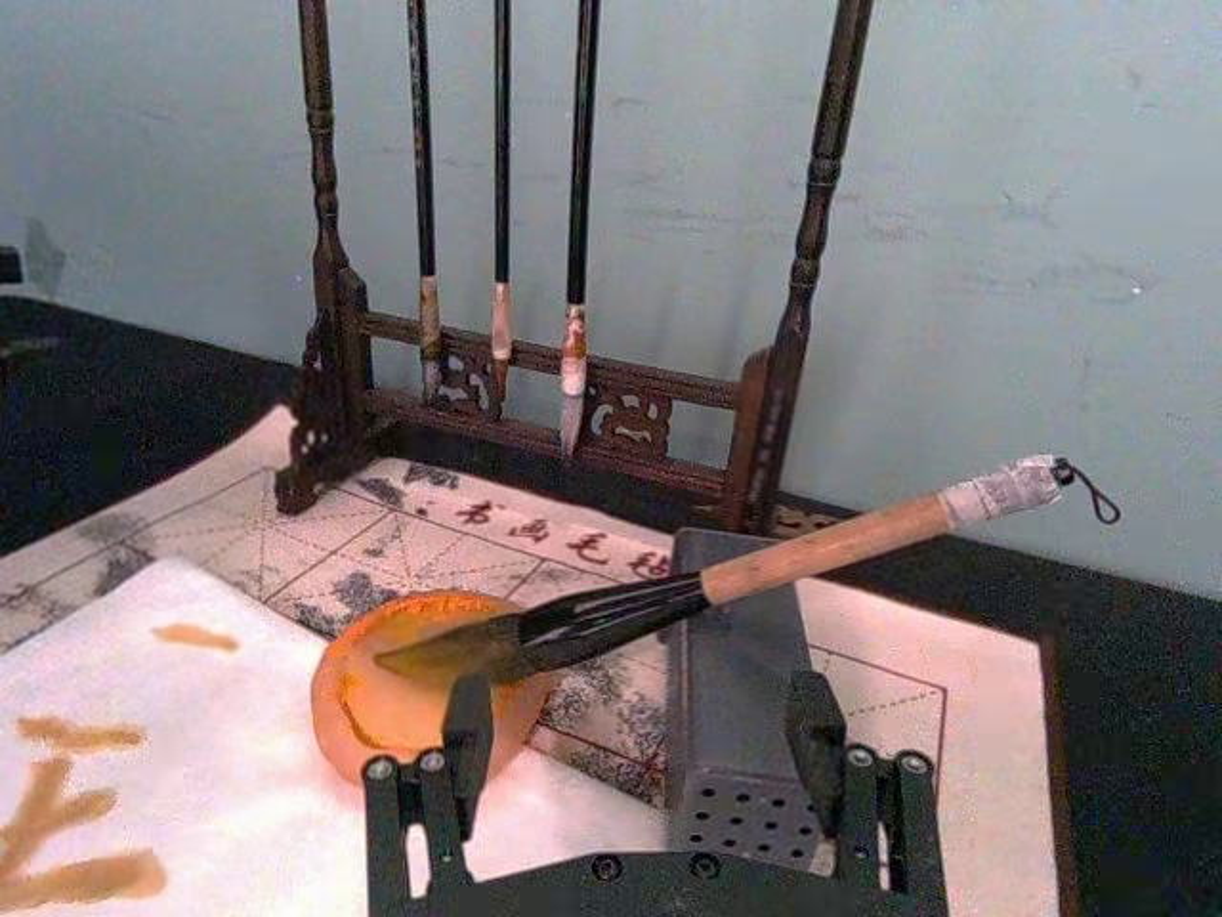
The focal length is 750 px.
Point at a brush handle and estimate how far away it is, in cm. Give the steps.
Location: (1024, 486)
Edge pixels: (701, 585), (1053, 475)
Apparent size = sqrt((1053 - 701)**2 + (585 - 475)**2) = 369 px
Real size ~ 11.1 cm
Depth = focal length * real size / apparent size = 750 * 11.1 / 369 = 22.6 cm
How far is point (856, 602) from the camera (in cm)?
37.7
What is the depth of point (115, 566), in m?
0.378
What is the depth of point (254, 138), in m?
0.559
